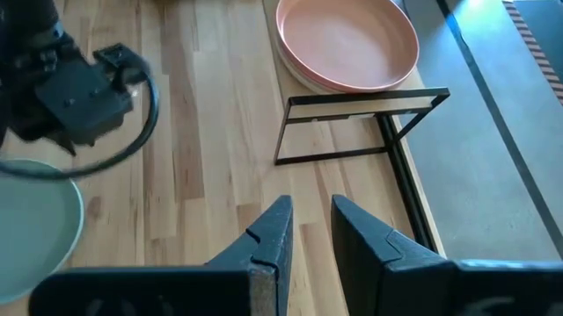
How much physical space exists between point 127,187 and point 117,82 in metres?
0.21

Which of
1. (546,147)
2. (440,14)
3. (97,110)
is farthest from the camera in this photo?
(440,14)

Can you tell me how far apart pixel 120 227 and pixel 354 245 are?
41.6 centimetres

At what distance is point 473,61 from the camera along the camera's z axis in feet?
5.99

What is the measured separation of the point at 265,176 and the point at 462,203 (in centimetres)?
134.6

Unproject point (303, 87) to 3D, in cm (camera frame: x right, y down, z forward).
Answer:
(2.0, -8.8, 35.2)

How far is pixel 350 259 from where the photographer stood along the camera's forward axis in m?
0.08

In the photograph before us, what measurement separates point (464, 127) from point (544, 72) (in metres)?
0.84

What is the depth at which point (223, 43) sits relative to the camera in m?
0.54

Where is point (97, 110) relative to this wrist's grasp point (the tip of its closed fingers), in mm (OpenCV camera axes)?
(-165, -58, 121)

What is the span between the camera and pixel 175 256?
1.302ft

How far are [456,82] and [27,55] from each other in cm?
199.2

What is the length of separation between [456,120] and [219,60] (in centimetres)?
154.6

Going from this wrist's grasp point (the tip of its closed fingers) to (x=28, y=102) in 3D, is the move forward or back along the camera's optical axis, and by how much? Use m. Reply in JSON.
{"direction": "forward", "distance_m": 0.123}

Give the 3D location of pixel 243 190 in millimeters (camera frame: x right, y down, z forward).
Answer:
(-68, 49, 447)

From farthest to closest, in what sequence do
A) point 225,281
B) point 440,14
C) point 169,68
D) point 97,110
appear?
point 440,14
point 169,68
point 97,110
point 225,281

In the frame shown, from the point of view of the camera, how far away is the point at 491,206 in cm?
144.4

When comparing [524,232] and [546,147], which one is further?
[546,147]

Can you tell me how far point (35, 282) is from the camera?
0.36 m

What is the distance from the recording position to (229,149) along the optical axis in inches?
18.39

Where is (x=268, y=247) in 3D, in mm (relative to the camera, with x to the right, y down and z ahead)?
(-4, 20, 65)

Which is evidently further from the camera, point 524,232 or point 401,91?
point 524,232

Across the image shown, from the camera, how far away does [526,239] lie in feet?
4.60

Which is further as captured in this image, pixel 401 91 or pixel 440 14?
pixel 440 14

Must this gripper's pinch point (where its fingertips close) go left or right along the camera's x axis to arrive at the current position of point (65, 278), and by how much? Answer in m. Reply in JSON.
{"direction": "left", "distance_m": 0.037}

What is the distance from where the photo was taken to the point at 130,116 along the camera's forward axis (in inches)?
18.18

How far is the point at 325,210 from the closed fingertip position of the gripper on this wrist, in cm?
35.6
